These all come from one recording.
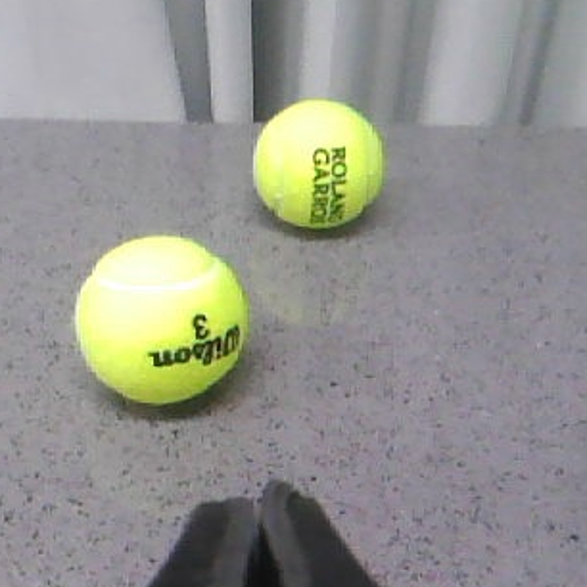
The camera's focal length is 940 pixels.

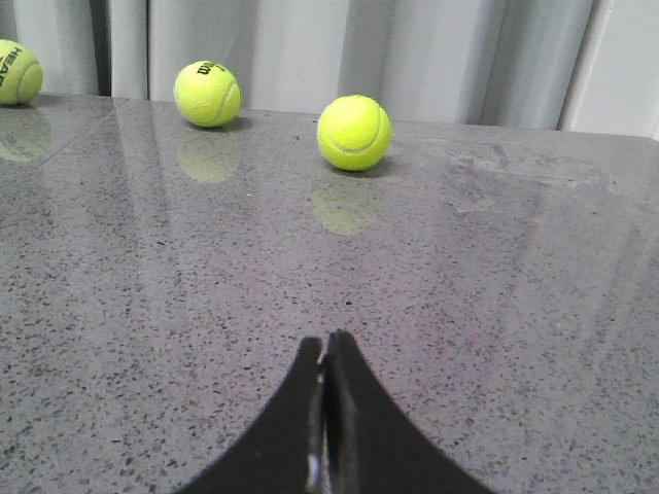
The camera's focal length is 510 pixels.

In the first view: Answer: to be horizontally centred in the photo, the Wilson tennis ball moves right.
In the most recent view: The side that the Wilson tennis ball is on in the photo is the left.
